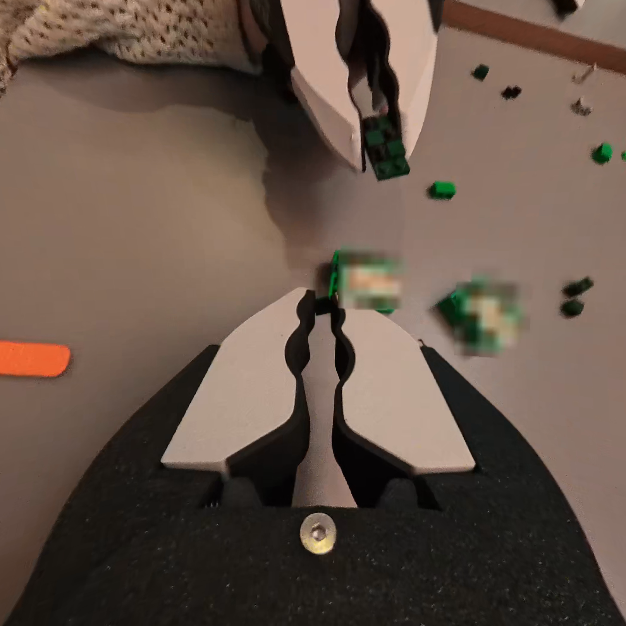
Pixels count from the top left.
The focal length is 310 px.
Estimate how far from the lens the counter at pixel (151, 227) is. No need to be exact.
approximately 194 mm
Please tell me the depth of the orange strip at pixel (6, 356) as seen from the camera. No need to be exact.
approximately 153 mm
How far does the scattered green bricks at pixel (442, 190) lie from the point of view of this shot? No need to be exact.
approximately 232 mm
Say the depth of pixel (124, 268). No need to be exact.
approximately 183 mm
